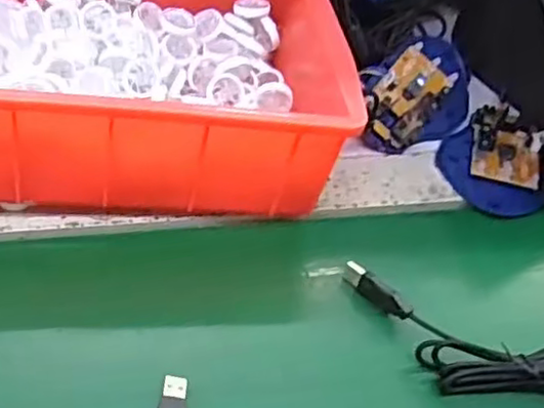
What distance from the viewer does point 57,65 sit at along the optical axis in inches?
17.46

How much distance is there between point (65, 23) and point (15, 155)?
0.138 meters

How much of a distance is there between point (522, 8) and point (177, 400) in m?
0.395

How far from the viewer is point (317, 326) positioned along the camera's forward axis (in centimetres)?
40.7

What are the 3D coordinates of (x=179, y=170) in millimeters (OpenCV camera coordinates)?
(-57, -20, 405)

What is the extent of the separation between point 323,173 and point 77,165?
14.9 centimetres

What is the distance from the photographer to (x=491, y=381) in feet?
1.243

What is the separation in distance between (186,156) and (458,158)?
216mm

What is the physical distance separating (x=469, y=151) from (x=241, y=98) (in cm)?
16.9

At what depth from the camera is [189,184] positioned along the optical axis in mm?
414

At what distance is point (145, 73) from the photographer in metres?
0.474

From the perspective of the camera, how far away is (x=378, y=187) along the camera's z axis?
1.622 feet

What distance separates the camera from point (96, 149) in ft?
1.252

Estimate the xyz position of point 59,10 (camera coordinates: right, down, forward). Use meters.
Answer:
(-0.154, -0.138, 0.480)

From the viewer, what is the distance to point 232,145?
40.2 cm

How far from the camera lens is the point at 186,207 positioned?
424mm

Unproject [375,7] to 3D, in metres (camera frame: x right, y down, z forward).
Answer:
(0.072, -0.147, 0.566)
